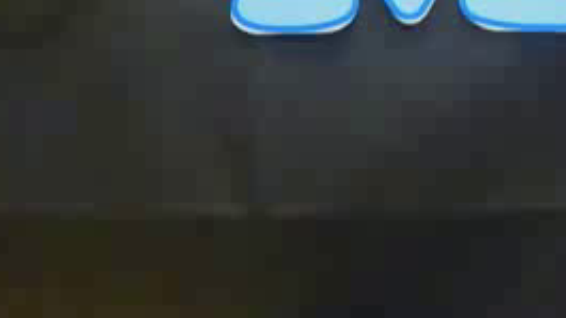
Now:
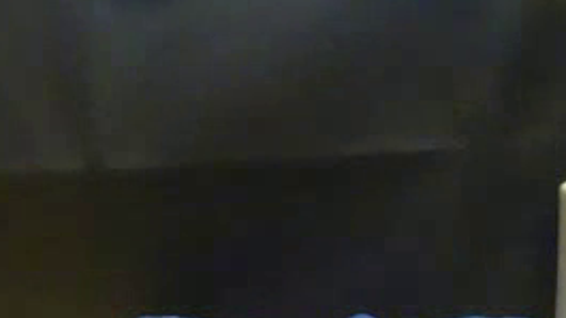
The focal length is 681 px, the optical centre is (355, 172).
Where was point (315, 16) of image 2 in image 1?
[462, 80]
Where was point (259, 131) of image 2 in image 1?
[410, 184]
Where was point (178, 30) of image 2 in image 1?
[336, 89]
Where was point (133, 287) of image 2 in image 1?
out of view
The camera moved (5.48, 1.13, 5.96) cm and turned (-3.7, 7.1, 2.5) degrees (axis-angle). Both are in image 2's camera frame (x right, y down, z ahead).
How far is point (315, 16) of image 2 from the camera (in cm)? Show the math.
Match in image 1: (462, 80)
Lens distortion: too large to triangulate
Estimated depth: about 58.7 cm
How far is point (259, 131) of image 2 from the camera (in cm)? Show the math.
Match in image 1: (410, 184)
Lens distortion: too large to triangulate
Estimated depth: about 58.7 cm
